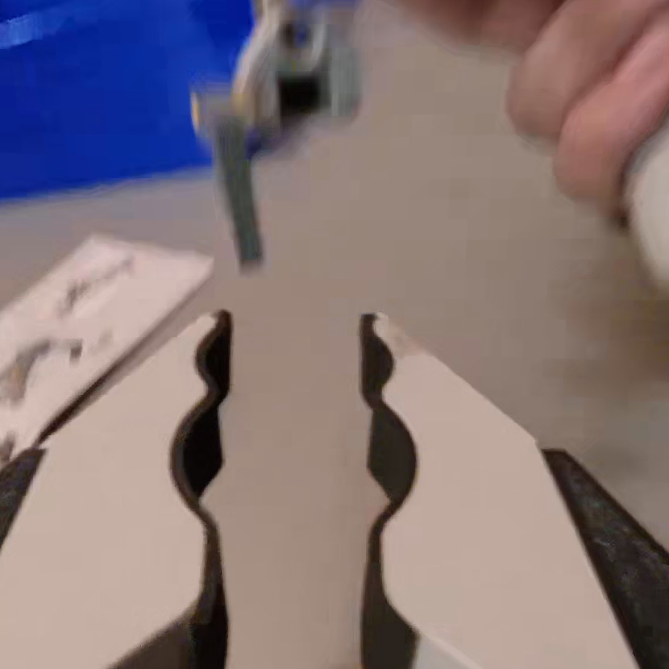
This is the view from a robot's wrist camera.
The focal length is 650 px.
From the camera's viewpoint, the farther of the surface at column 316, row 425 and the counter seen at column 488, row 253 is the counter seen at column 488, row 253.
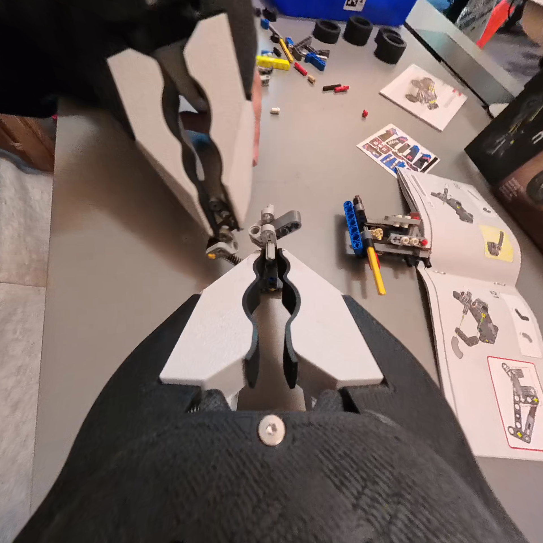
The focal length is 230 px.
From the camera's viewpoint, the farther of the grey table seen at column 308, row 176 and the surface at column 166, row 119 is the grey table seen at column 308, row 176.
